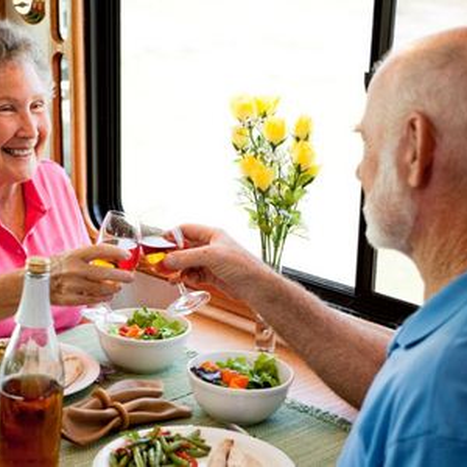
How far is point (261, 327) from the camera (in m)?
2.00
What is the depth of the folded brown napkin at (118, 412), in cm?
157.6
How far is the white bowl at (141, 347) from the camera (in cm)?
179.3
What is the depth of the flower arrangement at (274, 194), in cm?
196.9
